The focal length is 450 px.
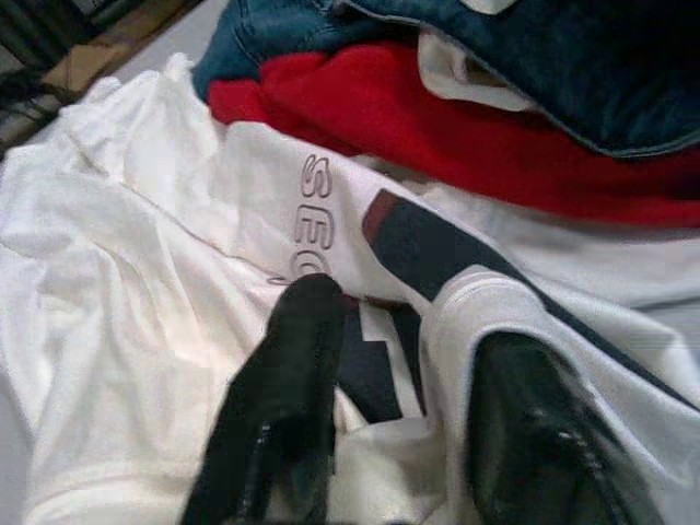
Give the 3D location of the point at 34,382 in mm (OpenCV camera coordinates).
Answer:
(-139, 52, 192)

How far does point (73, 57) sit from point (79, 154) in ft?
3.004

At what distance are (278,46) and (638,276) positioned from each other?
0.686 ft

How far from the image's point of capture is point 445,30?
16.0 centimetres

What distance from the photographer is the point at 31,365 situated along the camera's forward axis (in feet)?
0.654

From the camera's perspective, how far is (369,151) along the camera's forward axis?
17.7cm

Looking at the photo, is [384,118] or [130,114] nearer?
[384,118]

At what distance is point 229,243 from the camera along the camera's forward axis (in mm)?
203

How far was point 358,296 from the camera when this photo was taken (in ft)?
0.479

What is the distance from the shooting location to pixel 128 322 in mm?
194

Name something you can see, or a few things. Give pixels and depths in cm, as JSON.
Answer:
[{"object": "white shirt", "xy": [142, 273], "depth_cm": 21.4}]

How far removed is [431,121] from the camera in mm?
166

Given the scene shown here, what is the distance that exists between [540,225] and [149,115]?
297 mm

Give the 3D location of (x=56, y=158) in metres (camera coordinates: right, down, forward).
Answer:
(-0.231, -0.083, 0.343)

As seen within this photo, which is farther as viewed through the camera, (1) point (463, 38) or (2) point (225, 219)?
(2) point (225, 219)

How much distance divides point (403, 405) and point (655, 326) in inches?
3.01

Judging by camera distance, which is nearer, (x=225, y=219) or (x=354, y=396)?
(x=354, y=396)

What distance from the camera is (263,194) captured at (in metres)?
0.196
